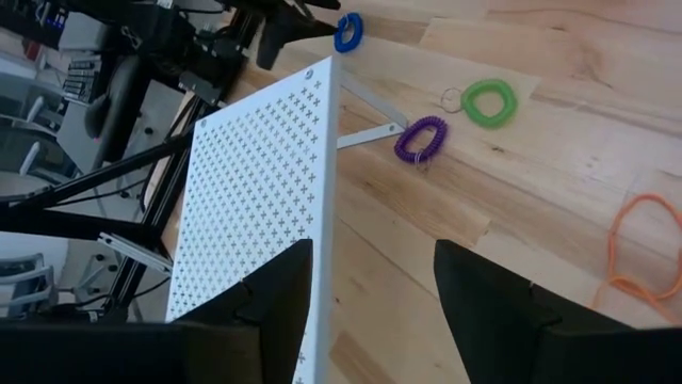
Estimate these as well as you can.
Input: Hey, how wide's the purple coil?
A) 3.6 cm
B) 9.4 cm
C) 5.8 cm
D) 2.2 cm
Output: C)
